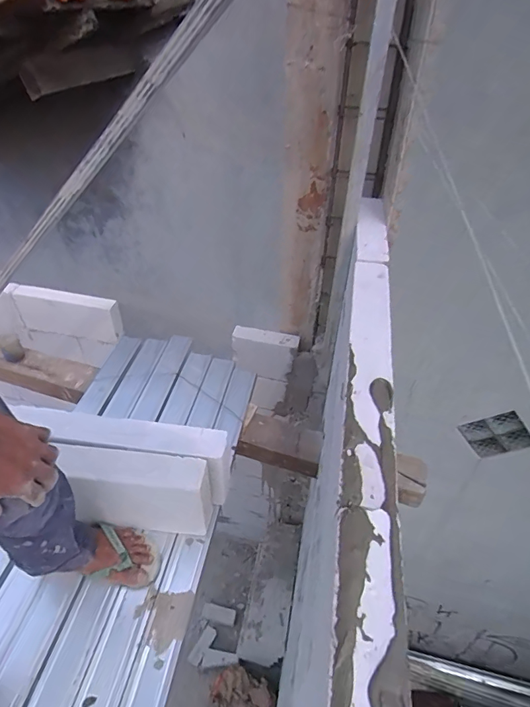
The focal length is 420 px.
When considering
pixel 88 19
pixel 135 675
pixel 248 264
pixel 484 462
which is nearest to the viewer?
pixel 135 675

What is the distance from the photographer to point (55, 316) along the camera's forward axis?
1.82m

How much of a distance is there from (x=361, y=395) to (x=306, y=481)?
1514 mm

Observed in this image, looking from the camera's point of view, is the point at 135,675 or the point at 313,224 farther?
the point at 313,224

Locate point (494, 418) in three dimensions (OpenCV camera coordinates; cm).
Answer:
(125.3, 35.5, 230.9)

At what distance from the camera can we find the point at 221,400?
1200 mm

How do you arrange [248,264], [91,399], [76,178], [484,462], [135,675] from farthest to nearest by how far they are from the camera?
[484,462], [248,264], [91,399], [76,178], [135,675]

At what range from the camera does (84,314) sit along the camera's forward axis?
177.8 centimetres

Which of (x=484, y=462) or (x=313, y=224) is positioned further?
(x=484, y=462)

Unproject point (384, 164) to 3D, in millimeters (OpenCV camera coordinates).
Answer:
(318, -502, 1123)

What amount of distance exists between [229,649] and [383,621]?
87.72 inches

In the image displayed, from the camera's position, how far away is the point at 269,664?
6.705 feet

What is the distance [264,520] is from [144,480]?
168.8 cm

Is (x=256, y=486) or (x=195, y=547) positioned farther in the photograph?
(x=256, y=486)

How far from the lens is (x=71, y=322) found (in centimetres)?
182.1

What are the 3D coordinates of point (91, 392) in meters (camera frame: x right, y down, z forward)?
(-0.519, 0.116, 1.265)

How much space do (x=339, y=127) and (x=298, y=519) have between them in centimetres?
186.6

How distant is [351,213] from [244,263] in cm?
93.4

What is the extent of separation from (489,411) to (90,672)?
2.21 metres

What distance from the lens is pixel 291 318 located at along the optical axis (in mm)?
1608

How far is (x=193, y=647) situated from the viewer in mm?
2264

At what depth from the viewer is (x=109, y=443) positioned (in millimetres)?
882

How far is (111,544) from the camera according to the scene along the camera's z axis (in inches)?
34.12
